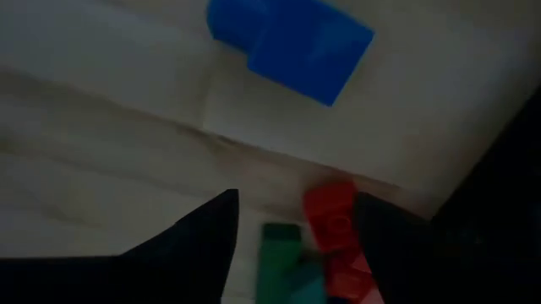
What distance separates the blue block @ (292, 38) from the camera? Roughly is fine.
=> 9 centimetres from the camera.
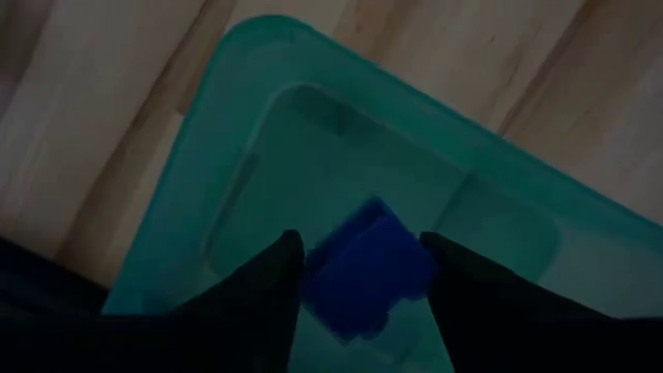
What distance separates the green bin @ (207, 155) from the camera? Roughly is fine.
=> 16 centimetres from the camera.
